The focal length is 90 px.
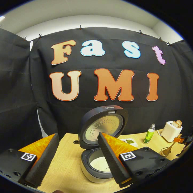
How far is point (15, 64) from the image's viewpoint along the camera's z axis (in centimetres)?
50.8

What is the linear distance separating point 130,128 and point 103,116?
674mm

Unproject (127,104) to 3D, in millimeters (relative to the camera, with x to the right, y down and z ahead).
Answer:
(295, 87, 769)

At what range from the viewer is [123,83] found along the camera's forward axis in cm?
73.6

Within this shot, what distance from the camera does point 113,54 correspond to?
72.7 centimetres

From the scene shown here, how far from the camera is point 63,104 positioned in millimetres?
826

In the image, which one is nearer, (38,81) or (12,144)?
(12,144)

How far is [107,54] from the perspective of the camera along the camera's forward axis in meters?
0.731

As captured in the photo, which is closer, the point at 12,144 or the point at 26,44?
the point at 12,144

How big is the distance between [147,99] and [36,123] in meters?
1.261

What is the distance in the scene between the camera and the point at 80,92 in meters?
0.771

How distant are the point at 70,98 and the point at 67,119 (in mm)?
281

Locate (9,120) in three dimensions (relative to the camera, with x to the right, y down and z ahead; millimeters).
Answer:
(-705, 231, 408)

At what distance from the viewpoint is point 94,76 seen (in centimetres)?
74.0

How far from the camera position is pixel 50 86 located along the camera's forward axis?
0.815 m

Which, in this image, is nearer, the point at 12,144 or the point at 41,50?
the point at 12,144

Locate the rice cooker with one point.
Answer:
[102,150]

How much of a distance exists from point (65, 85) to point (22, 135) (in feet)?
2.419
